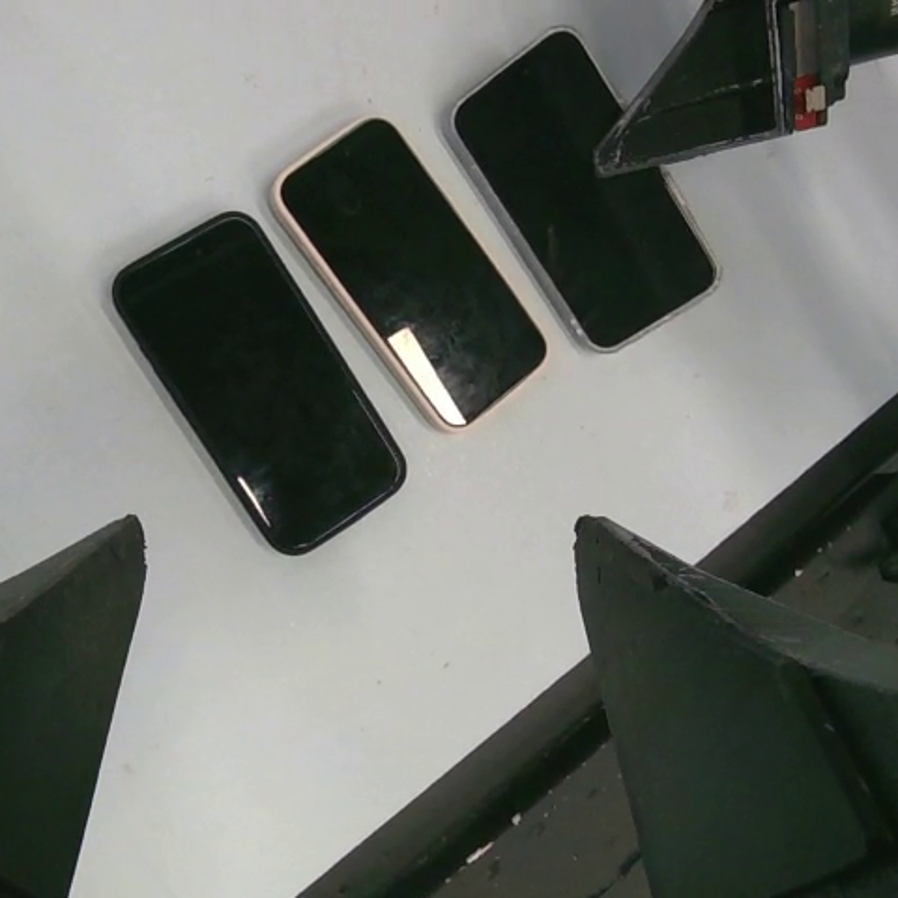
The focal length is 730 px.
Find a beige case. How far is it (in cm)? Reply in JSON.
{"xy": [408, 272], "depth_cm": 35.3}
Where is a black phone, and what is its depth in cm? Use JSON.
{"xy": [259, 384], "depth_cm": 33.3}
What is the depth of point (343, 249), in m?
0.35
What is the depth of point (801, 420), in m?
0.42
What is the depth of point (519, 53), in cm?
38.2
